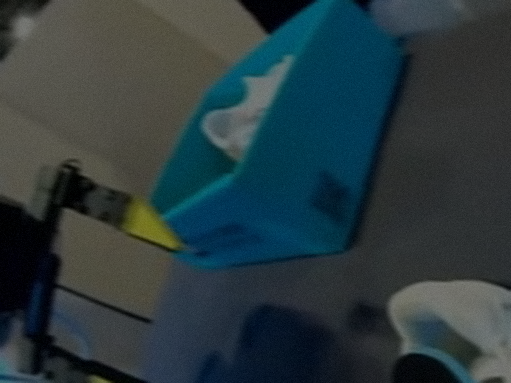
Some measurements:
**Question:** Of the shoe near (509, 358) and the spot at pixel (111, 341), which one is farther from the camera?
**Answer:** The spot at pixel (111, 341) lies farther out.

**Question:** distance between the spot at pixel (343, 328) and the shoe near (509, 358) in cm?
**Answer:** 21.8 cm or so.

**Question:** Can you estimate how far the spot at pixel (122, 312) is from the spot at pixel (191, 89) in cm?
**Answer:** Around 119.9 cm.

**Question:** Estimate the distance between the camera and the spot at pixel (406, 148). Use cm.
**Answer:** About 38.3 cm from the camera.

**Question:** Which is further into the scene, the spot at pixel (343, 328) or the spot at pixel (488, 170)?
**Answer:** The spot at pixel (343, 328) is the more distant one.

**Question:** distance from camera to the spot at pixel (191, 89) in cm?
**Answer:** That's 215.1 cm.

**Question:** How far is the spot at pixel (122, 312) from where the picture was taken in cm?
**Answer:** Roughly 165.3 cm from the viewpoint.

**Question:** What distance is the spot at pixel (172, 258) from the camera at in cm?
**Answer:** Approximately 87.4 cm.

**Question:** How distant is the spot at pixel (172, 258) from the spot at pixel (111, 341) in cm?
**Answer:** That's roughly 101.3 cm.

